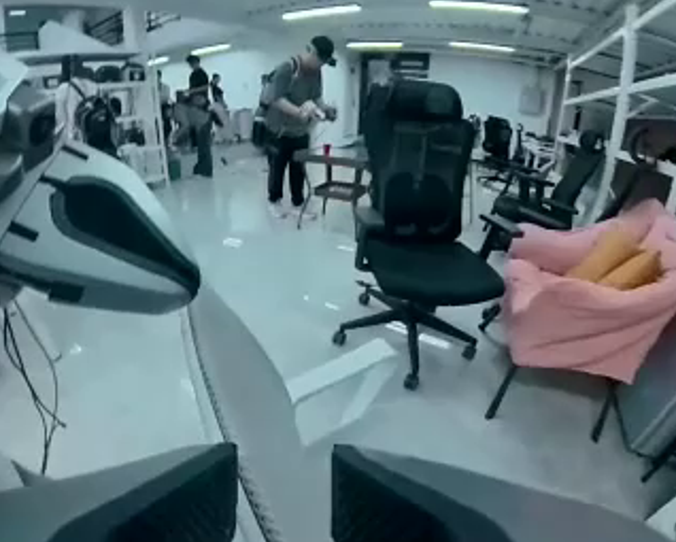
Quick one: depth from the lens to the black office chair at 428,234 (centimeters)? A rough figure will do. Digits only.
154
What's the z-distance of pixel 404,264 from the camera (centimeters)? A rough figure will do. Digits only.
129
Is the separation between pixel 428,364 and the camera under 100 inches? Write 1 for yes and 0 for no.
1
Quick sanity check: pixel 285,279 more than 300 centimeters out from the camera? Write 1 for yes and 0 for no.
0
